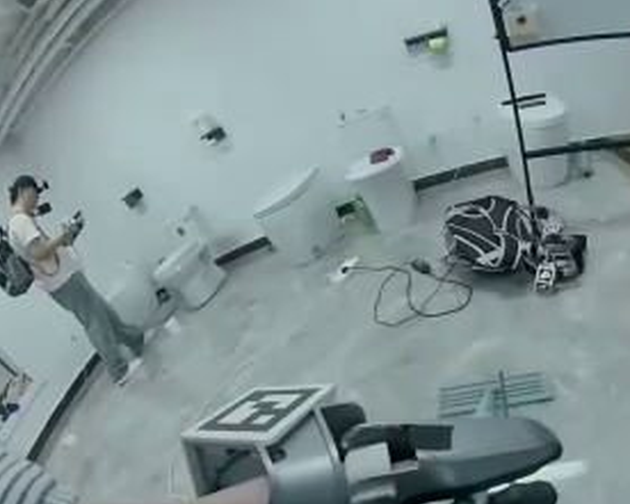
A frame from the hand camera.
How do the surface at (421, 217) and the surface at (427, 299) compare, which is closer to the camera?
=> The surface at (427, 299).
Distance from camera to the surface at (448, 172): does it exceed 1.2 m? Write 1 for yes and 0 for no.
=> 1
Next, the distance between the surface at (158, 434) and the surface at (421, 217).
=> 2.01 m.
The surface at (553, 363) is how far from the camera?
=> 0.82 m.
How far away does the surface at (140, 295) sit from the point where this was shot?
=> 3.72 m.
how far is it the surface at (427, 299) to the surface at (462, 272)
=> 0.22 m.
